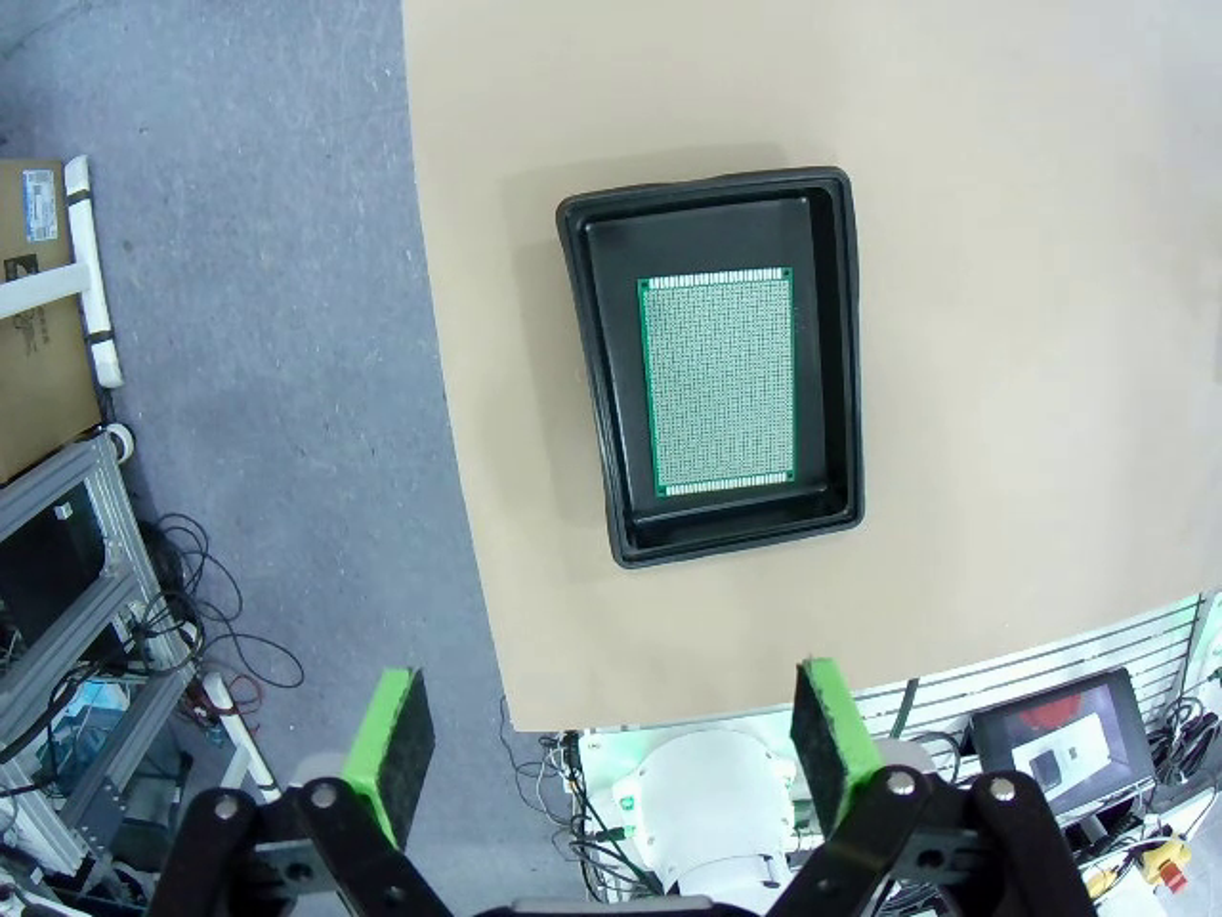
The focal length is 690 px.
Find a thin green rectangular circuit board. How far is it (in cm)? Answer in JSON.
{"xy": [720, 383], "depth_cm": 35.6}
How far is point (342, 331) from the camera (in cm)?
118.2
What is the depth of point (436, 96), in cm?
29.3
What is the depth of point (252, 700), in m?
1.507
